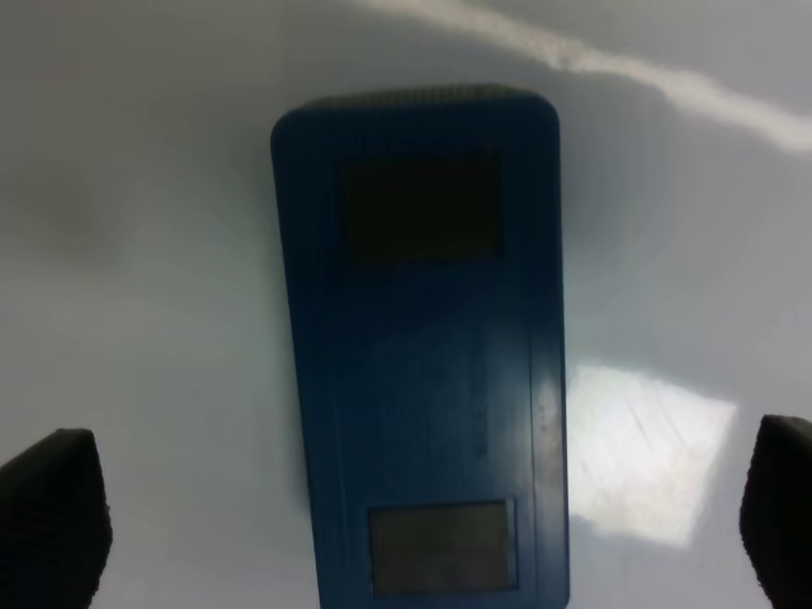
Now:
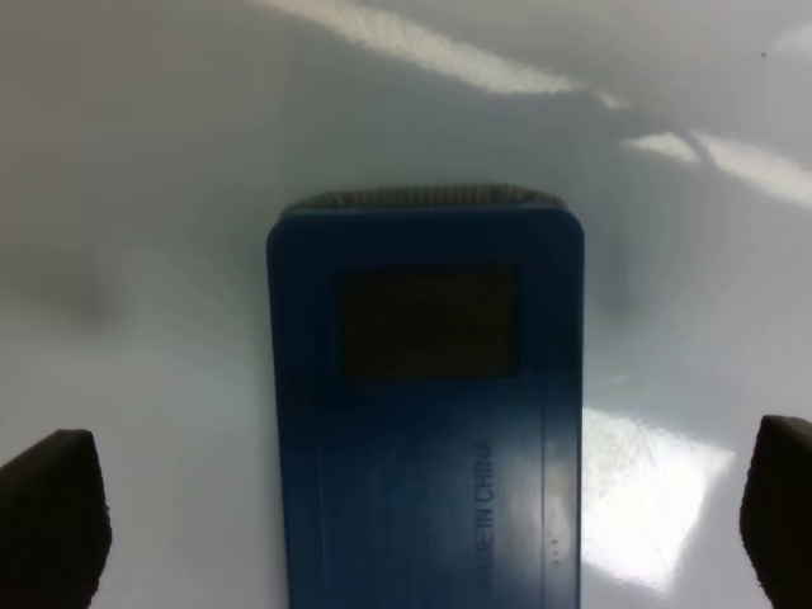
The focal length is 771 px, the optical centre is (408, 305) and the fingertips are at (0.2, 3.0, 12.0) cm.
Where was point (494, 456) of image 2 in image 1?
[485, 336]
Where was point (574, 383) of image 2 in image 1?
[554, 272]
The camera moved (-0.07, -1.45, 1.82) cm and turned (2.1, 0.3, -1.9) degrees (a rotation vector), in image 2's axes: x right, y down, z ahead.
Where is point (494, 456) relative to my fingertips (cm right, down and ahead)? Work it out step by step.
In image 1: (485, 336)
Lens distortion: small
With the camera's turn undone = (485, 336) rotated by (-2.1, -0.3, 1.9) degrees = (480, 367)
Disparity in y = 367 - 456 = -89 px
Pixels from centre = 367 - 305 = 62 px
Depth = (focal length · move down - pixels from centre · move ahead) / disparity = (771 · (-1.45) - 62 · 1.82) / (-89) = (-1117.95 - 112.84) / (-89) = -1230.79 / (-89) = 13.8 cm
Right of the camera = (x - centre x) · depth / focal length = (494 - 408) · 13.8 / 771 = 1.5 cm
Down from the camera = (y - centre y) · depth / focal length = (456 - 305) · 13.8 / 771 = 2.7 cm
Offset = (right, down, depth) - fingertips = (1.5, 2.7, 13.8) - (0.2, 3.0, 12.0) = (1.3, -0.3, 1.8) cm
If I closed now, would that point be between the fingertips? no
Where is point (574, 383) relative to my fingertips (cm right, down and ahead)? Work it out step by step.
In image 1: (554, 272)
Lens distortion: small
With the camera's turn undone = (554, 272) rotated by (-2.1, -0.3, 1.9) degrees = (550, 305)
Disparity in y = 305 - 383 = -78 px
Pixels from centre = 305 - 305 = 0 px
Depth = (focal length · move down - pixels from centre · move ahead) / disparity = (771 · (-1.45) - 0 · 1.82) / (-78) = (-1117.95 - 0) / (-78) = -1117.95 / (-78) = 14.3 cm
Right of the camera = (x - centre x) · depth / focal length = (574 - 408) · 14.3 / 771 = 3.1 cm
Down from the camera = (y - centre y) · depth / focal length = (383 - 305) · 14.3 / 771 = 1.4 cm
Offset = (right, down, depth) - fingertips = (3.1, 1.4, 14.3) - (0.2, 3.0, 12.0) = (2.9, -1.6, 2.3) cm
If I closed now, would that point be between the fingertips? no
